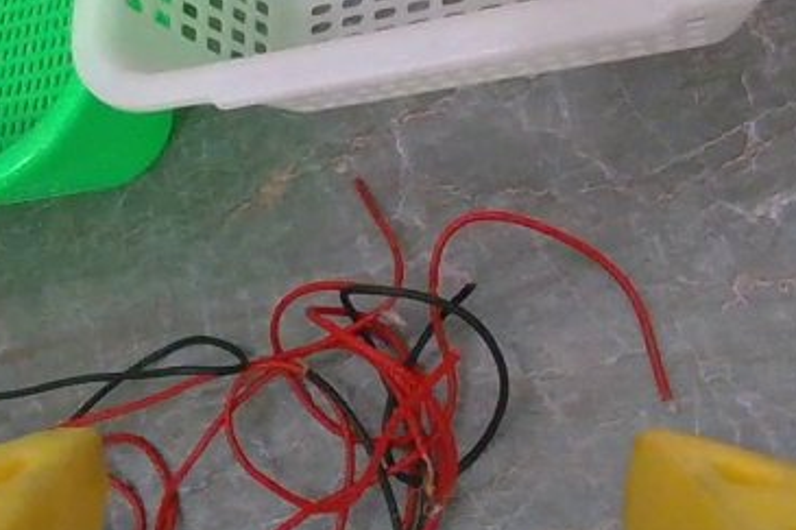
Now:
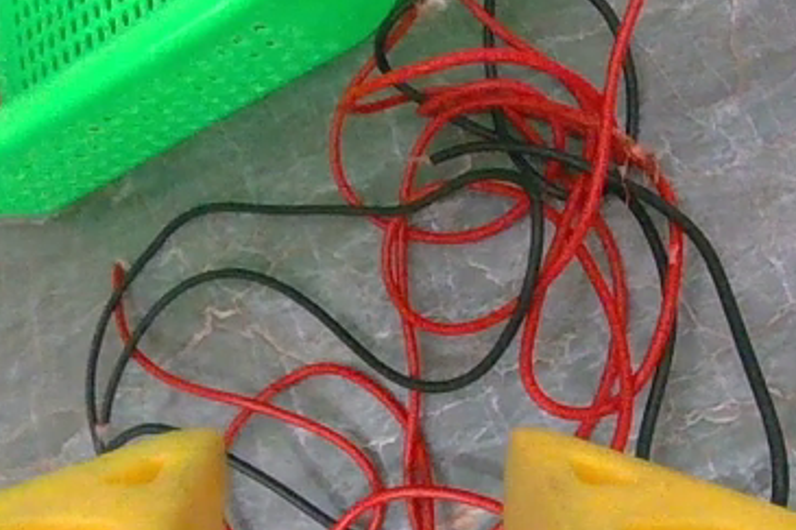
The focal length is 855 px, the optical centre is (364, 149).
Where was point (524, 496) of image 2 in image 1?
on the gripper
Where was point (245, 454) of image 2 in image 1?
hidden
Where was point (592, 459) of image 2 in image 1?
on the gripper
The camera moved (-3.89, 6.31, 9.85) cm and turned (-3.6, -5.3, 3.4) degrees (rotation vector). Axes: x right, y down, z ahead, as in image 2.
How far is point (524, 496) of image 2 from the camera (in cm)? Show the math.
Same point in image 1: it moves with the camera, so can't triangulate
Estimated depth: about 8.3 cm
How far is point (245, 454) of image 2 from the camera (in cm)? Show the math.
Same point in image 1: hidden, so can't triangulate
Estimated depth: about 27.3 cm
